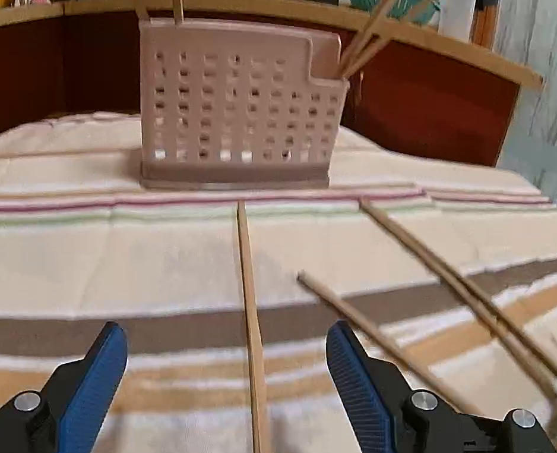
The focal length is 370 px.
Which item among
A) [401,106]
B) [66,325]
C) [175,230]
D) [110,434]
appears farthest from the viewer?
[401,106]

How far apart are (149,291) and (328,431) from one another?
13.2 centimetres

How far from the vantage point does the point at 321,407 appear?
0.167 meters

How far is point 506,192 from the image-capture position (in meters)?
0.466

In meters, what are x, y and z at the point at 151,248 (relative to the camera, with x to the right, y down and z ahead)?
(-0.089, 0.015, 0.245)

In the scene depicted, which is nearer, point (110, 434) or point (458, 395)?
point (110, 434)

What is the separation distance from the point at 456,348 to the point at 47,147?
47.4 cm

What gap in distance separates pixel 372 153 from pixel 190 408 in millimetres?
386

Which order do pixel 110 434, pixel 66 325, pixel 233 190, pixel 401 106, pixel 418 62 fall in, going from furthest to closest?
pixel 401 106 > pixel 418 62 > pixel 233 190 > pixel 66 325 > pixel 110 434

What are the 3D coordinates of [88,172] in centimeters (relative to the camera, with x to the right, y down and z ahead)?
(-18.4, -5.5, 32.0)

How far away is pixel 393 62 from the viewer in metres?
0.642

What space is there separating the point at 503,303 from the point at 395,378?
0.740 feet

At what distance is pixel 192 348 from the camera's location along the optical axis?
0.183m

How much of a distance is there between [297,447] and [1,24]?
0.905 m

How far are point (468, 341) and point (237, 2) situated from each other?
706mm

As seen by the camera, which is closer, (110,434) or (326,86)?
(110,434)

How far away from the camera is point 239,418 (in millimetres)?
155

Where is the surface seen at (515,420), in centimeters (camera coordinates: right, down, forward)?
(6.2, 4.7, 6.8)

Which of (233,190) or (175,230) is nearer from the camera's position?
(175,230)

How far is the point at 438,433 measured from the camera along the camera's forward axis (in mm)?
67

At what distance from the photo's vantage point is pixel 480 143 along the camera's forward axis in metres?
0.678

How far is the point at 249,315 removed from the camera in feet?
0.685

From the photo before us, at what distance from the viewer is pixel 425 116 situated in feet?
2.245
